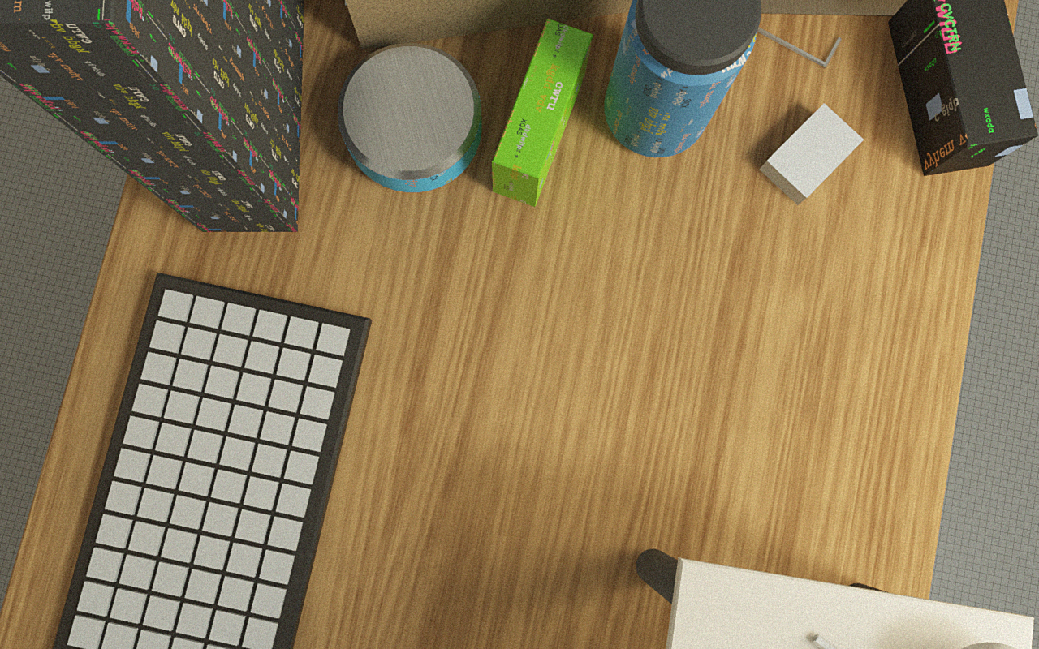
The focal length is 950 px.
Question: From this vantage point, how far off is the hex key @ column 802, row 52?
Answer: About 60.1 cm

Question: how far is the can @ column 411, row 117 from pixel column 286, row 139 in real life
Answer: About 7.3 cm

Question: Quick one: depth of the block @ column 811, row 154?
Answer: About 57.6 cm

